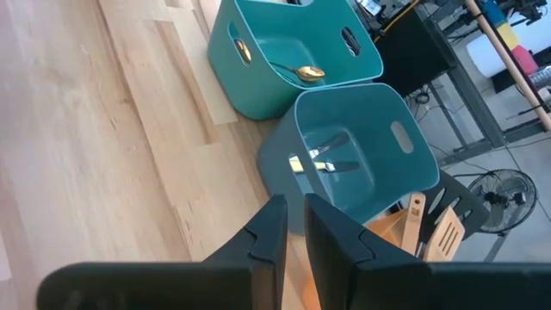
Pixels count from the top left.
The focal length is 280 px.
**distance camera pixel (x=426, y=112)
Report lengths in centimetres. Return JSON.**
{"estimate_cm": 280}

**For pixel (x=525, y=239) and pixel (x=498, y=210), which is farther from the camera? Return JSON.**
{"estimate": "pixel (x=525, y=239)"}

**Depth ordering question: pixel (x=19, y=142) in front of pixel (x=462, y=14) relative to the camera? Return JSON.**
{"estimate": true}

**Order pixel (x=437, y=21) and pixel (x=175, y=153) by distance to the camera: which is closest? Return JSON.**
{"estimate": "pixel (x=175, y=153)"}

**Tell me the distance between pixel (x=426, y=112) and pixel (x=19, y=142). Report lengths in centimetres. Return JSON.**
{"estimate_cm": 314}

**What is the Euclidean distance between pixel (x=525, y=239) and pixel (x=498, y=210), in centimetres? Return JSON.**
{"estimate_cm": 120}

